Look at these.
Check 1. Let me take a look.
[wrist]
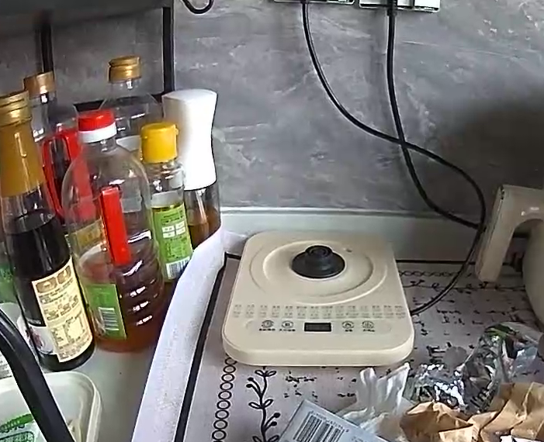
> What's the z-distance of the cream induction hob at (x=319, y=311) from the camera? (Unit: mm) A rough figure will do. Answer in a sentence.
The camera is 434mm from the cream induction hob at (x=319, y=311).
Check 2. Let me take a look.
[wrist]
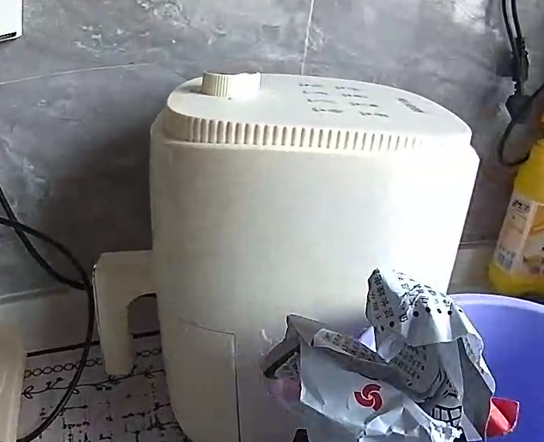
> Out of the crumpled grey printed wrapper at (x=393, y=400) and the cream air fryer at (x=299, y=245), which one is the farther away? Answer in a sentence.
It's the cream air fryer.
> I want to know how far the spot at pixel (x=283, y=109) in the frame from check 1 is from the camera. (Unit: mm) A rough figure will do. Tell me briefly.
Around 544mm.
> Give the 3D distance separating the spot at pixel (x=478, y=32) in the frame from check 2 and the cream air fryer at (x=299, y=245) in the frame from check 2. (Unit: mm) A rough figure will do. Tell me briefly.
Roughly 373mm in a straight line.
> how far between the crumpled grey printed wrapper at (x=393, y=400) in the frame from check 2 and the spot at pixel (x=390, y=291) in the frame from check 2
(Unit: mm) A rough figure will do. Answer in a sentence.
I'd say 27mm.
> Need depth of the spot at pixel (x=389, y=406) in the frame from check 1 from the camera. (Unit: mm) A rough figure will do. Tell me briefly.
310mm, roughly.
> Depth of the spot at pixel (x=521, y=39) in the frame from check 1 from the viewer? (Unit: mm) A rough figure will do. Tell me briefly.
Roughly 476mm.
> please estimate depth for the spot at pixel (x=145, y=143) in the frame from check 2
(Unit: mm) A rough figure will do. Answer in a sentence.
It's about 433mm away.
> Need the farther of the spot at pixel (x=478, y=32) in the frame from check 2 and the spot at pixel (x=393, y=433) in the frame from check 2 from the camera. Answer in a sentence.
The farther one is the spot at pixel (x=478, y=32) in the frame from check 2.
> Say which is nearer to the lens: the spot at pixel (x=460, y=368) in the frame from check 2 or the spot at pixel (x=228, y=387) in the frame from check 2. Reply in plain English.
The spot at pixel (x=460, y=368) in the frame from check 2, I think.
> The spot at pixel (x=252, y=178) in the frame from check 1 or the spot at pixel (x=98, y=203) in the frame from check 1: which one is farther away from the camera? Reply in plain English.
Probably the spot at pixel (x=252, y=178) in the frame from check 1.
